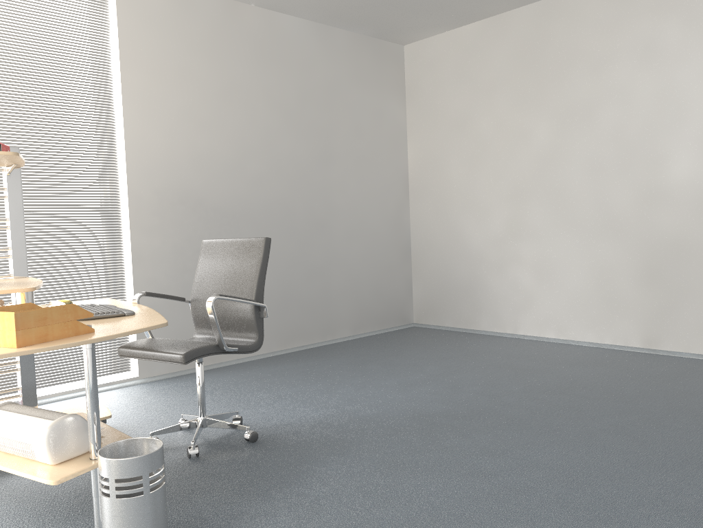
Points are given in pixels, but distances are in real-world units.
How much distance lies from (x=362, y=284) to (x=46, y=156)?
308cm

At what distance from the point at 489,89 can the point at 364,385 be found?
10.4 feet

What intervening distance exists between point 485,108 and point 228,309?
3606 mm

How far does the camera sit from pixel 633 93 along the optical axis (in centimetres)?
479

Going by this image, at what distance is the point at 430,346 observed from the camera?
545 centimetres

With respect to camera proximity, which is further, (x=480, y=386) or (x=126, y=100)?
(x=126, y=100)

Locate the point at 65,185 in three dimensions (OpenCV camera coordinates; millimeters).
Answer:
(-1973, -538, 4201)

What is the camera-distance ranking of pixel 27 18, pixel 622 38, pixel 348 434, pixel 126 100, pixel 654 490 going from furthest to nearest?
pixel 622 38 > pixel 126 100 > pixel 27 18 > pixel 348 434 > pixel 654 490

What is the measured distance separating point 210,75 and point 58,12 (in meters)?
1.15

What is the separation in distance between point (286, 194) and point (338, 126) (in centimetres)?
93

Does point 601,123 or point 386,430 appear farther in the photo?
point 601,123

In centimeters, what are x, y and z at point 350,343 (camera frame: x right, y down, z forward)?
(-1, 75, 574)

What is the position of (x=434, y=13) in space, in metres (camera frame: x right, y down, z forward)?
(0.75, -2.27, 5.52)

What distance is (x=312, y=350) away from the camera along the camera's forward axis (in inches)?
216

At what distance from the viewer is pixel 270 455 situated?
293 cm

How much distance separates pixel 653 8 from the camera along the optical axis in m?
4.64

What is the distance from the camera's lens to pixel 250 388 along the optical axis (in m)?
4.23

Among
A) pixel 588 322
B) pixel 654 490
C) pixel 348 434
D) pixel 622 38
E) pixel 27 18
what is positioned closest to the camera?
pixel 654 490

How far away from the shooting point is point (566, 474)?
2.58 m

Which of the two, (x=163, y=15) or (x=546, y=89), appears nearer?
(x=163, y=15)

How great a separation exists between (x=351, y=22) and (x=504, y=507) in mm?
4658

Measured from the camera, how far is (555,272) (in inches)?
212

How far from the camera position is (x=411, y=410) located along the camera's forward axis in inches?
140
